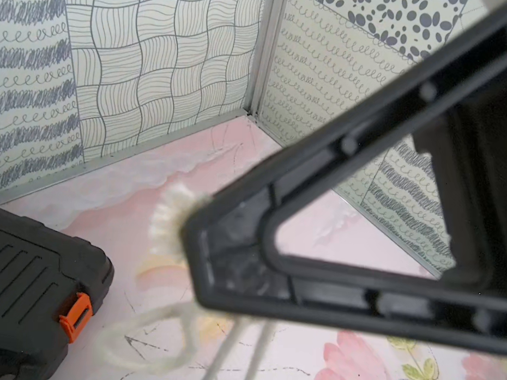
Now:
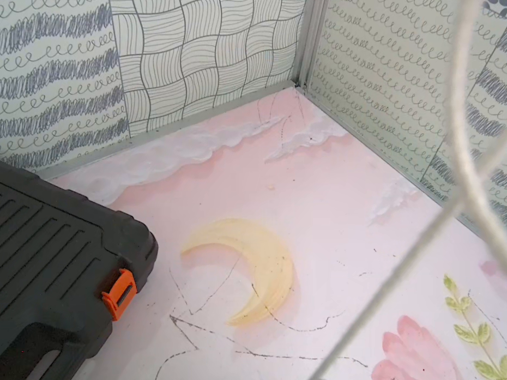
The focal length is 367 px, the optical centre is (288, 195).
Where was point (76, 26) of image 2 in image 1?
[34, 59]
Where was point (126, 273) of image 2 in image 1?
[83, 297]
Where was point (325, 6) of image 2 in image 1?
[274, 44]
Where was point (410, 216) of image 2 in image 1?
[350, 237]
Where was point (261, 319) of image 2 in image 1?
[213, 336]
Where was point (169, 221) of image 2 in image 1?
[124, 245]
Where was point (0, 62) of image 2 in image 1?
out of view
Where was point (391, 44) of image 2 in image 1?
[333, 83]
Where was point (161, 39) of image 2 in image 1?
[118, 71]
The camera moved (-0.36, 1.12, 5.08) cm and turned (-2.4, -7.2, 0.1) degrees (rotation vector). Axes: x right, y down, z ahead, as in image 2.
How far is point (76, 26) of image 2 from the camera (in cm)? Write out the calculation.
Same point in image 1: (34, 59)
Lens distortion: small, but non-square pixels can throw off triangulation
Depth by eye ≈ 45.8 cm
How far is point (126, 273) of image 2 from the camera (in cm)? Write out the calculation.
Same point in image 1: (83, 297)
Lens distortion: small, but non-square pixels can throw off triangulation
Depth by eye ≈ 38.0 cm
